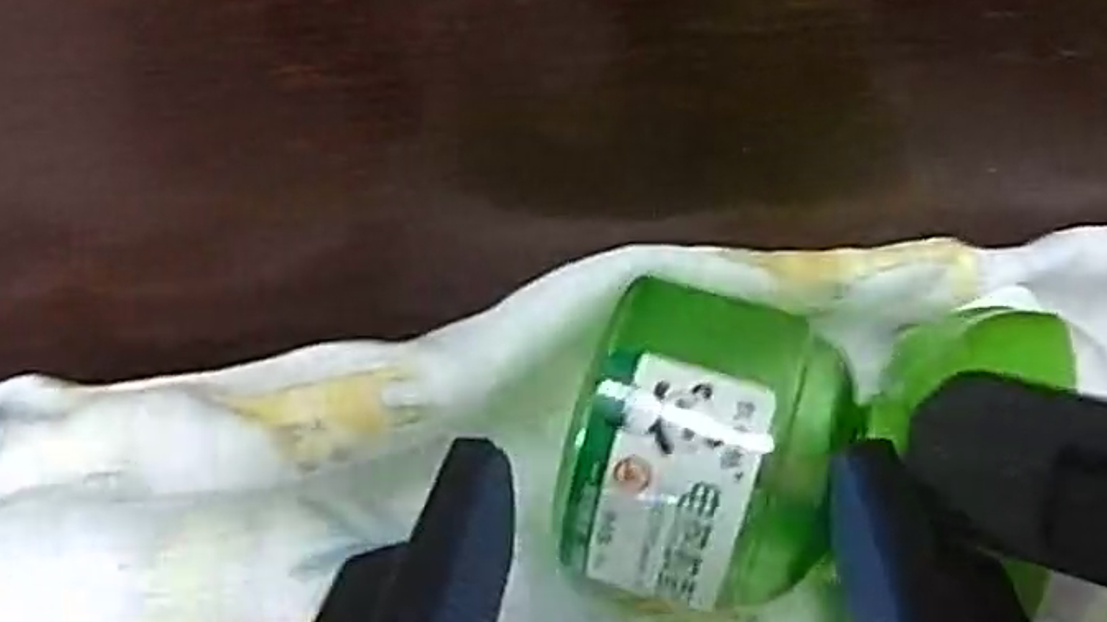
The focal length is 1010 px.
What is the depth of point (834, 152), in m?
0.146
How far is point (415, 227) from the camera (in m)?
0.128
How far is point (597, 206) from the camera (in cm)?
13.8
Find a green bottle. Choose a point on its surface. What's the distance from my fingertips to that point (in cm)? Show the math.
Where the fingertips would meet: at (688, 476), depth ≈ 13.1 cm
Green bottle: at (709, 427), depth ≈ 11.9 cm
Ahead = object depth - fingertip depth = 11.9 - 13.1 = -1.2 cm
Right of the fingertips ≈ 0.3 cm
Down from the fingertips ≈ -0.9 cm
Total distance = √(ahead² + right² + down²) = √((-1.2)² + 0.3² + (-0.9)²) = 1.5 cm
